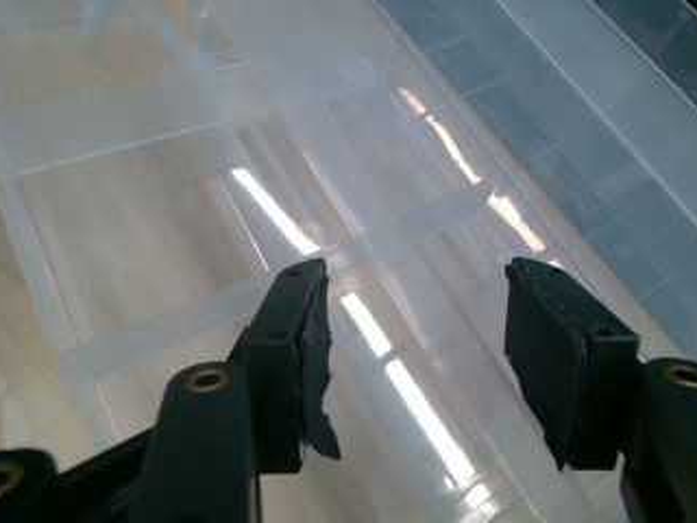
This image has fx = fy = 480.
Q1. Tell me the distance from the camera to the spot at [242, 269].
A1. 29.5 centimetres

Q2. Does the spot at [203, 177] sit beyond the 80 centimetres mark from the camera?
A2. no

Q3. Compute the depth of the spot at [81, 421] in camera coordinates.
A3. 24.7 centimetres

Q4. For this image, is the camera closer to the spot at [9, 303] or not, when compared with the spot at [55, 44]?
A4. yes

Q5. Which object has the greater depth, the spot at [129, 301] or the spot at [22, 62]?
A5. the spot at [22, 62]

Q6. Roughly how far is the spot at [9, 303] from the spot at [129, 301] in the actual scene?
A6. 6.0 centimetres

